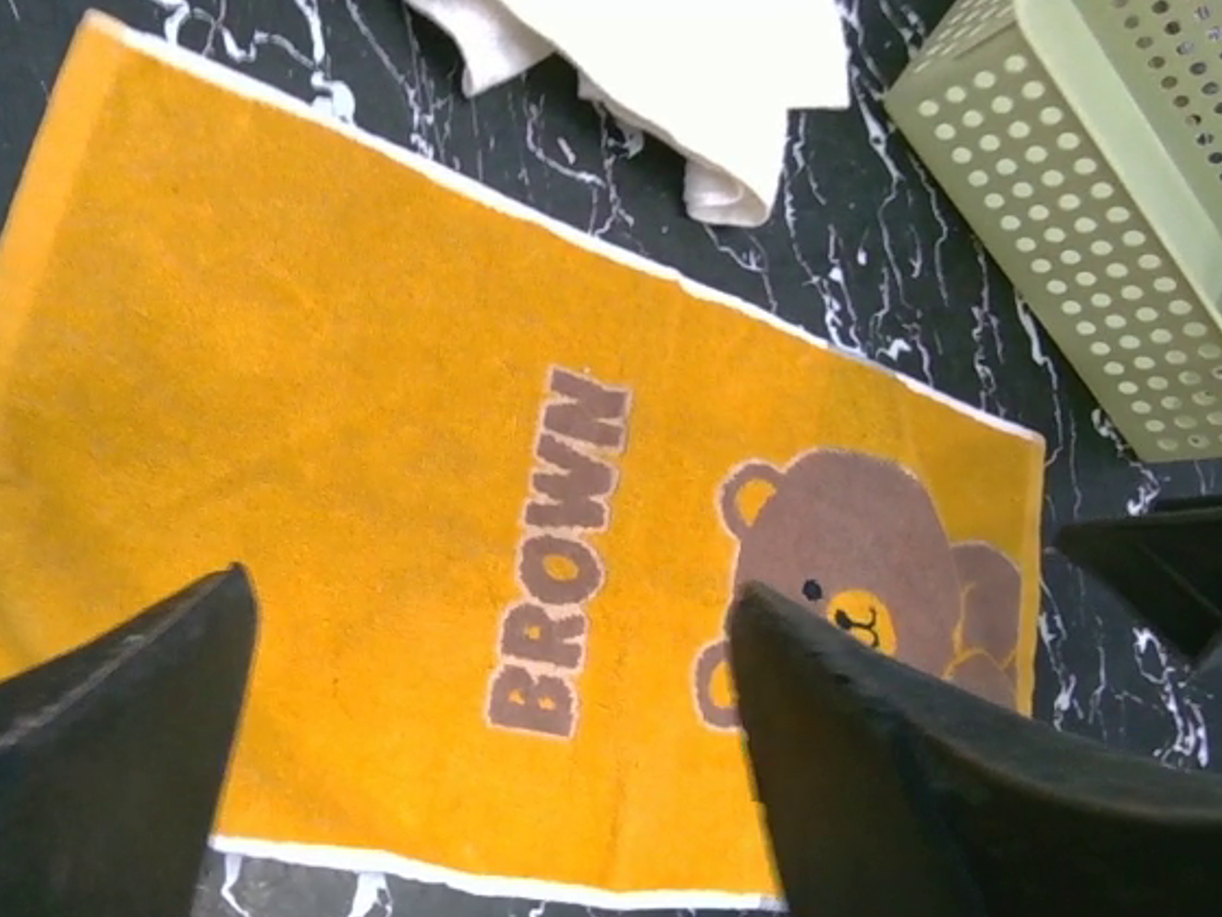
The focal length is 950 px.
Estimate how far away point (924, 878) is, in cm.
7.8
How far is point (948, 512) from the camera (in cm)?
46.3
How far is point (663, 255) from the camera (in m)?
0.403
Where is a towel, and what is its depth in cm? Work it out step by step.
Position in the image: (319, 373)
Endpoints: (351, 865), (601, 247)
Span in the image = sqrt((601 - 351)**2 + (865 - 247)**2) = 667 px
Physical span ~ 25.2 cm
Depth = focal length * physical span / span in the image = 950 * 25.2 / 667 = 35.9 cm
